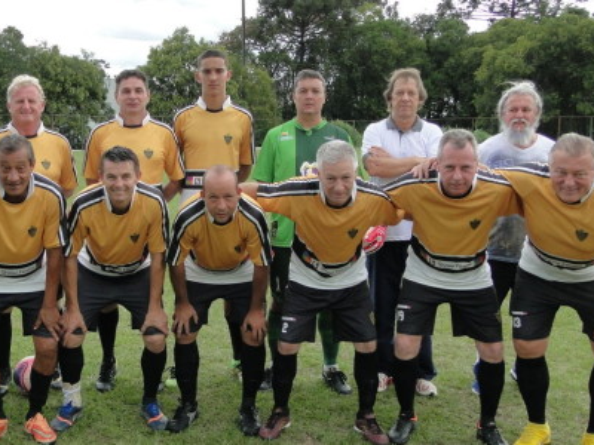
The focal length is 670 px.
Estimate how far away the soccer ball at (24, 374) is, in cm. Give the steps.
Endpoints: (27, 355), (23, 392)
Physical size ≈ 25.5 cm
Size in pixels = sqrt((27 - 23)^2 + (392 - 355)^2) = 37 px
Depth = focal length * physical size / size in pixels = 670 * 25.5 / 37 = 461.8 cm
